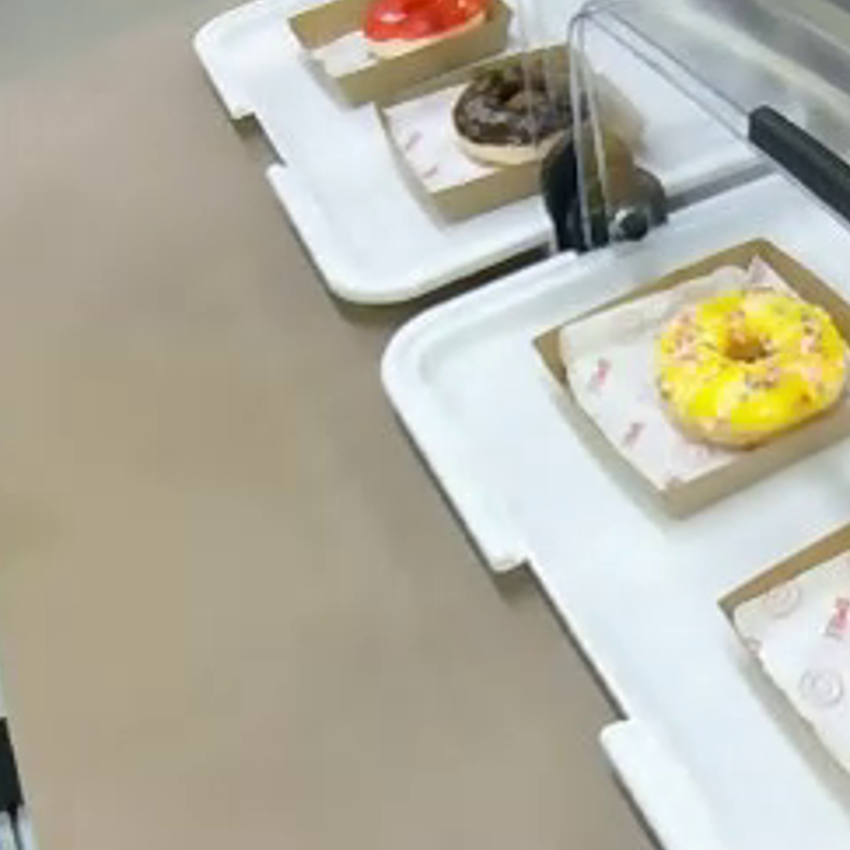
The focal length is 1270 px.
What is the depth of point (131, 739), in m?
0.554
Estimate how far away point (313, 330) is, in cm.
71.5
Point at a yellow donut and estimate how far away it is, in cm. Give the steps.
Position in the image: (753, 365)
Endpoints: (659, 369), (844, 369)
Size in the image = 844 − 659 = 185 px
Physical size ≈ 8.9 cm
Distance = focal length × physical size ÷ size in the image = 1270 × 8.9 ÷ 185 = 61.1 cm
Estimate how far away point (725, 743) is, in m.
0.508
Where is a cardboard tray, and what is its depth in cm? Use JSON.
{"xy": [690, 494], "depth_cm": 57.8}
